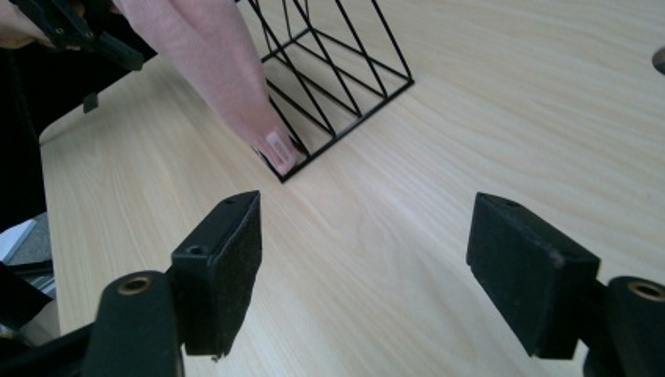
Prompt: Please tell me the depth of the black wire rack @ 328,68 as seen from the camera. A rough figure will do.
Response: 38 cm

